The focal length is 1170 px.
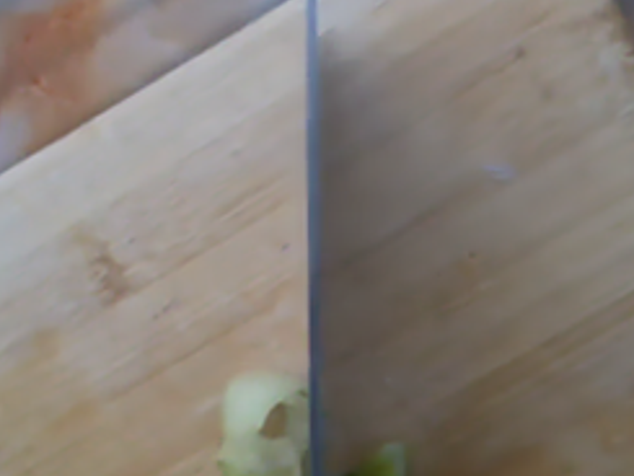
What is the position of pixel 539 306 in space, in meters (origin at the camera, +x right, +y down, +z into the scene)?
(0.051, 0.016, 0.268)

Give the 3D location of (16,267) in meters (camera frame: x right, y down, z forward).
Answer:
(-0.069, 0.007, 0.270)

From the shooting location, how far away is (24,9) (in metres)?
0.283

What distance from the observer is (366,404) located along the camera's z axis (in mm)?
271

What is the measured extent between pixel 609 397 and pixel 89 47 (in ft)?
0.487

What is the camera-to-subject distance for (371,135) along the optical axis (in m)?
0.265

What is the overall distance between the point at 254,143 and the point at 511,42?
0.062 m

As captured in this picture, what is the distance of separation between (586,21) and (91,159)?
0.379 ft

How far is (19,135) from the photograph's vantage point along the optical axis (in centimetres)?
28.6

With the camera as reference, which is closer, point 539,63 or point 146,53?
point 539,63

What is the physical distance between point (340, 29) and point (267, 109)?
2.4 cm

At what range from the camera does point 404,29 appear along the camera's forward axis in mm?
263

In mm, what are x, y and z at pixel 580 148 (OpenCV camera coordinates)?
(60, -20, 265)

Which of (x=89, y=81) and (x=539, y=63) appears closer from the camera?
(x=539, y=63)

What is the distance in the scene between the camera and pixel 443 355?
269 millimetres

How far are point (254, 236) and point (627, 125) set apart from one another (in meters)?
0.088

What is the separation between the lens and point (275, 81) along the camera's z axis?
0.265 meters

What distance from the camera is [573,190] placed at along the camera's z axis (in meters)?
0.265

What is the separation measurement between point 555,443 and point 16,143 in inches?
5.80

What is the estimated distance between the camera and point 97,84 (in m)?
0.284
